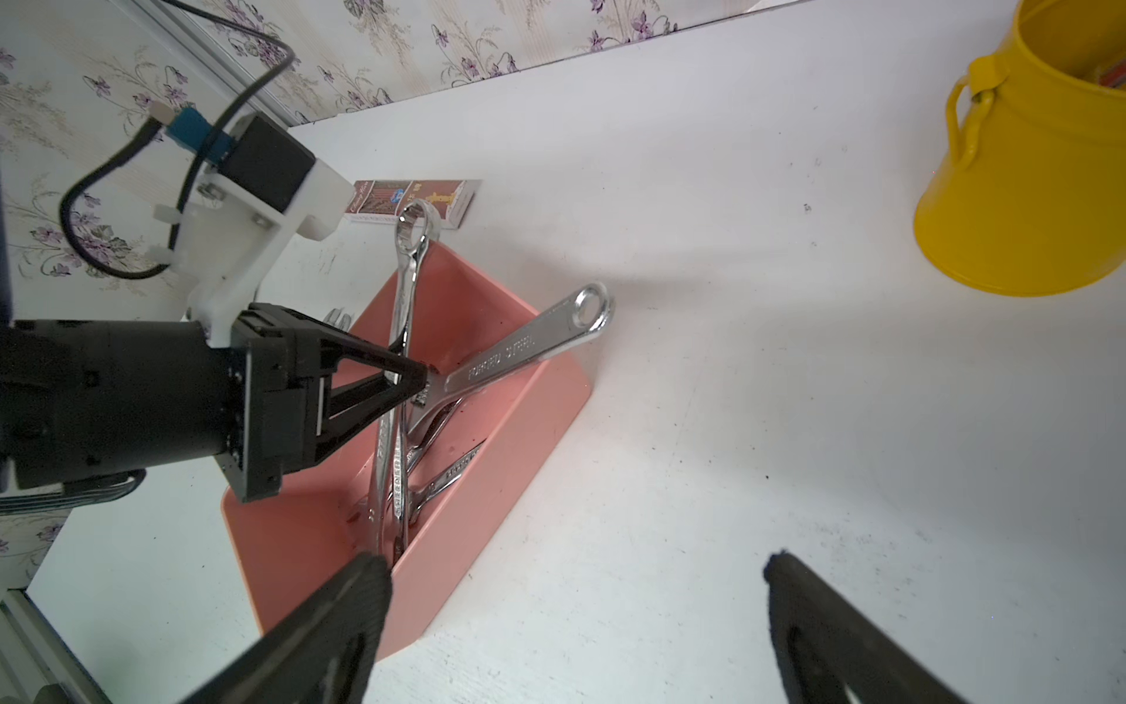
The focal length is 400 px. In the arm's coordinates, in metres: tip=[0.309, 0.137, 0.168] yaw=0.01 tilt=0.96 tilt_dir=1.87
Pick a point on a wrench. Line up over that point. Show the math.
Wrench: at (565, 326)
Going straight down, the gripper lands at: (670, 561)
Offset right in the image ~ -0.027 m
Offset up in the image ~ 0.100 m
Image right, in the arm's axes = (cos(yaw), sin(yaw)) = (cos(0.01), sin(0.01)) = (1.000, 0.010)
Image up, in the arm's axes = (-sin(yaw), cos(yaw)) = (-0.010, 1.000)
Move = offset right * image right + offset up * image up = -0.027 * (1.000, 0.010) + 0.100 * (-0.010, 1.000) = (-0.028, 0.100) m
Goal = tip + move = (0.309, 0.137) + (-0.028, 0.100) = (0.281, 0.237) m
Distance to move = sqrt((-0.028)**2 + 0.100**2) = 0.104 m
Lined up to begin with (within 0.02 m)? 0.104 >= 0.02, so no
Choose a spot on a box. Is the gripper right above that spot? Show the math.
Box: at (295, 534)
Going straight down, the gripper lands at: (670, 561)
Offset right in the image ~ -0.267 m
Offset up in the image ~ 0.012 m
Image right, in the arm's axes = (cos(yaw), sin(yaw)) = (cos(0.01), sin(0.01)) = (1.000, 0.010)
Image up, in the arm's axes = (-sin(yaw), cos(yaw)) = (-0.010, 1.000)
Move = offset right * image right + offset up * image up = -0.267 * (1.000, 0.010) + 0.012 * (-0.010, 1.000) = (-0.267, 0.009) m
Goal = tip + move = (0.309, 0.137) + (-0.267, 0.009) = (0.042, 0.146) m
Distance to move = sqrt((-0.267)**2 + 0.009**2) = 0.267 m
Lined up (within 0.02 m)? 0.267 >= 0.02, so no
